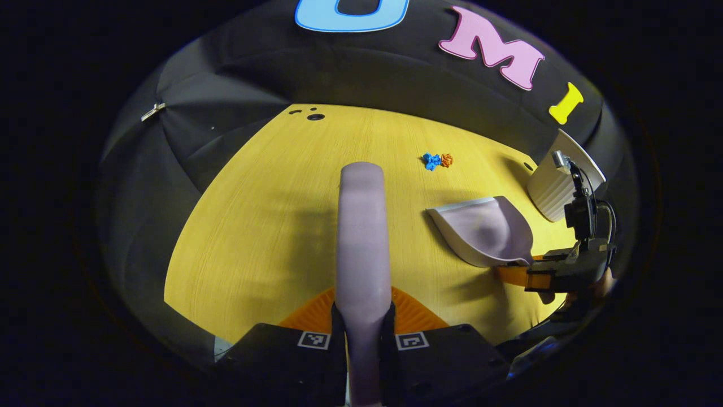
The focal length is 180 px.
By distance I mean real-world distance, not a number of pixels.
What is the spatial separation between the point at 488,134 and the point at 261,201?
795 millimetres

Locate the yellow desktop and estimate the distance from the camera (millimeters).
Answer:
(254, 226), 244 millimeters

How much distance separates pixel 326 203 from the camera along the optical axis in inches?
11.39

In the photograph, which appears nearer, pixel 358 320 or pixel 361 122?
pixel 358 320

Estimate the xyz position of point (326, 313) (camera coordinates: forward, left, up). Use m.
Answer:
(0.093, 0.022, -0.075)

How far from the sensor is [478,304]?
0.650ft

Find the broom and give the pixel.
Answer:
(362, 237)

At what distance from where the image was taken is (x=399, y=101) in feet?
1.612

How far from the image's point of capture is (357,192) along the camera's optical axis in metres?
0.134

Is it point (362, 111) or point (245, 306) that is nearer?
point (245, 306)

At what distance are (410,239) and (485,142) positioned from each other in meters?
0.591

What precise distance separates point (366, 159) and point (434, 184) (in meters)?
0.154

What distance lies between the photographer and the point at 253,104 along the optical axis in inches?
15.94

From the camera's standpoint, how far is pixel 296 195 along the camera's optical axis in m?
0.291

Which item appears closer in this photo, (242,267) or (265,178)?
(242,267)

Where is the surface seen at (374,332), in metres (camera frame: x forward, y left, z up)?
(0.086, -0.008, -0.088)

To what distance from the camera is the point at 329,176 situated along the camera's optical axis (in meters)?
0.328

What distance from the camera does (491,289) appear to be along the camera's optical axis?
21.2 cm
